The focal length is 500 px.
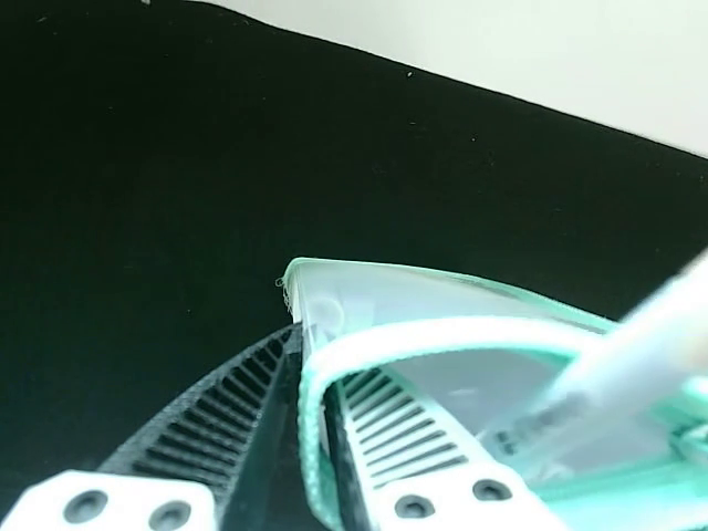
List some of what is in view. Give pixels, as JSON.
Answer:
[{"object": "pouch", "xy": [443, 333]}]

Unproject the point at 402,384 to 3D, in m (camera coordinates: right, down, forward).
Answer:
(0.010, 0.026, 0.106)

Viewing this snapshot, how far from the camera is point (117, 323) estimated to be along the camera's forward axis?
0.871 feet

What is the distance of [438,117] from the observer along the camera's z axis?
1.065ft

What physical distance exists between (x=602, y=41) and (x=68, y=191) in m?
0.35

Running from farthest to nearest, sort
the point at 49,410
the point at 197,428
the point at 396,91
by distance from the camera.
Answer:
the point at 396,91 > the point at 49,410 > the point at 197,428

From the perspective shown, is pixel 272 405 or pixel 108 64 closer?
pixel 272 405

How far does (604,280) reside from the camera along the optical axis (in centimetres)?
31.2

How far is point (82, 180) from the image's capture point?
0.928 feet

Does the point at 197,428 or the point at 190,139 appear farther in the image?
the point at 190,139

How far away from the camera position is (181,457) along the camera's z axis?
86mm

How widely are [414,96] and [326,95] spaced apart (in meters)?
0.06

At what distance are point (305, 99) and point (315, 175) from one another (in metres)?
0.05

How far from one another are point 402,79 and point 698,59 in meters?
0.20

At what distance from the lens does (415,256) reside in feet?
0.98

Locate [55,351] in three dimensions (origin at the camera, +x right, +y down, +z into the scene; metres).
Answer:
(-0.153, 0.046, 0.259)

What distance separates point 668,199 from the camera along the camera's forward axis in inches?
13.08

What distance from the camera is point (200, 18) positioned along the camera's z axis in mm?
321
